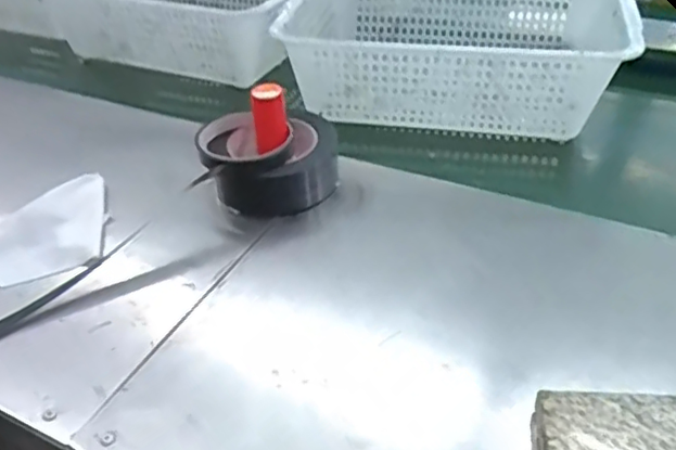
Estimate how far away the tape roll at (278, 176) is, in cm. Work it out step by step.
Opposite edges: (199, 157), (338, 157)
Real span: about 13.8 cm
Span in pixels = 338 - 199 = 139 px
Focal length: about 650 px
Depth = focal length * real span / span in pixels = 650 * 13.8 / 139 = 64.5 cm
